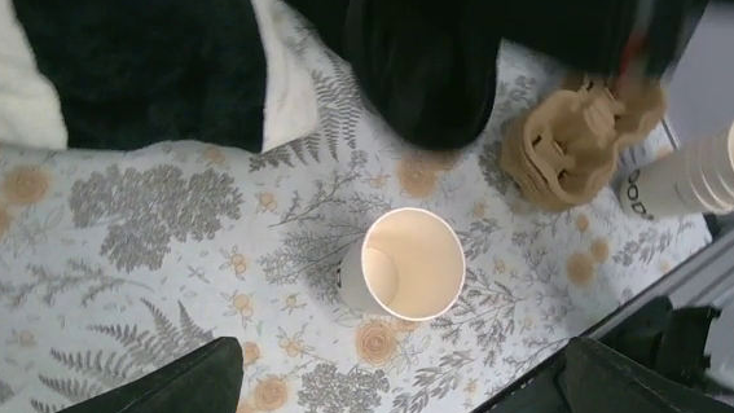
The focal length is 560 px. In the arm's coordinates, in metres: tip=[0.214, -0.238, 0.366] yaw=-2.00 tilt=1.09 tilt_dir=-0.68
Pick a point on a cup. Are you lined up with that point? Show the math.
Cup: at (401, 267)
Spot straight below the gripper: (225, 354)
Error right in the image: about 0.155 m
Error up in the image: about 0.083 m
Image right, in the arm's axes = (cos(yaw), sin(yaw)) = (cos(-2.00), sin(-2.00)) = (-0.416, -0.909)
Image up, in the arm's axes = (-sin(yaw), cos(yaw)) = (0.909, -0.416)
Move = error right * image right + error up * image up = 0.155 * (-0.416, -0.909) + 0.083 * (0.909, -0.416) = (0.011, -0.175) m
New position = tip + move = (0.214, -0.238) + (0.011, -0.175) = (0.225, -0.413) m
Length of the move = sqrt(0.011^2 + (-0.175)^2) = 0.175 m
Lined up (within 0.02 m)? 0.175 >= 0.02, so no
